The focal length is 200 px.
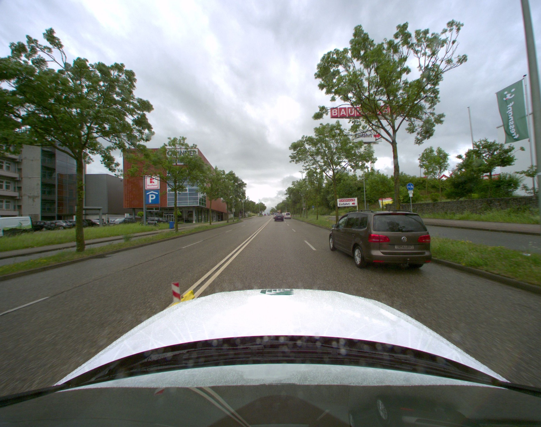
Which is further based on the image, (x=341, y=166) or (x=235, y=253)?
(x=341, y=166)

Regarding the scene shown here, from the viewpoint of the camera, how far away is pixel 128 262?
7619 mm

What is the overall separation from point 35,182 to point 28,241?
51940 mm

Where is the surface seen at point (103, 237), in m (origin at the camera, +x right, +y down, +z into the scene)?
(-16.10, 2.39, 19.13)

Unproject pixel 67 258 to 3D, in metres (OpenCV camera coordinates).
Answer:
(-8.43, 1.84, 8.24)

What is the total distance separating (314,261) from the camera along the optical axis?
646 cm

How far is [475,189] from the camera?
1643 centimetres

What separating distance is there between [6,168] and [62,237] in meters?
53.1

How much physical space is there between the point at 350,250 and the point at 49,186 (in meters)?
76.0

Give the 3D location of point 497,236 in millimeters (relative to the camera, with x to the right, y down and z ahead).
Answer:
(9039, 957, 8180)

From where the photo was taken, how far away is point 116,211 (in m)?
60.3

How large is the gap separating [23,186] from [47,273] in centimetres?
6581

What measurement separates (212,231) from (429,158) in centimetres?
2980

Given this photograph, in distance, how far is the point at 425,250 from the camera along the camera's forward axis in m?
4.45

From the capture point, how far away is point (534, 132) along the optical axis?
4.59m

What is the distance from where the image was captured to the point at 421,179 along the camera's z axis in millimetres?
47722

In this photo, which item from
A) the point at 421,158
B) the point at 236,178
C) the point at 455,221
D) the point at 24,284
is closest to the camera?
the point at 24,284

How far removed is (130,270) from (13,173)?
67703 mm

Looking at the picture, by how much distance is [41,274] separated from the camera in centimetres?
650

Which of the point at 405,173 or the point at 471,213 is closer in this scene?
the point at 471,213

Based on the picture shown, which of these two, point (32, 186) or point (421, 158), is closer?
point (421, 158)

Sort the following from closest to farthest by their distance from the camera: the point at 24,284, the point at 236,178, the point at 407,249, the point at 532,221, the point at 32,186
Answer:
the point at 407,249 < the point at 24,284 < the point at 532,221 < the point at 236,178 < the point at 32,186

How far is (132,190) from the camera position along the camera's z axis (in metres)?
46.2
